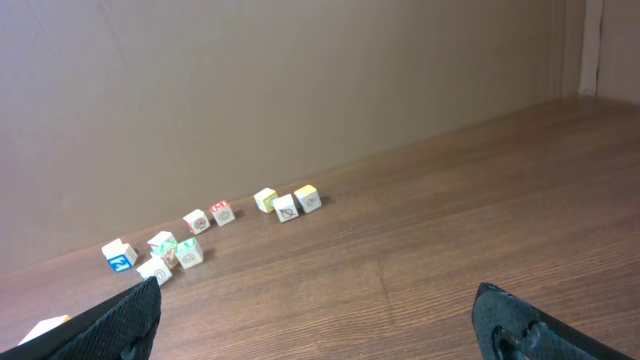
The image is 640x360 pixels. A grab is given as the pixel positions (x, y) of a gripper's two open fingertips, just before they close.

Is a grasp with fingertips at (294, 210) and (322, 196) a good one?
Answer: No

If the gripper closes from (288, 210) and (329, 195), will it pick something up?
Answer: No

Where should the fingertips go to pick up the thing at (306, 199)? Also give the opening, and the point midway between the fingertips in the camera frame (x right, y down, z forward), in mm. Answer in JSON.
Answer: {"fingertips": [[294, 199], [327, 205]], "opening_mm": 75, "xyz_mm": [-11, 39, 535]}

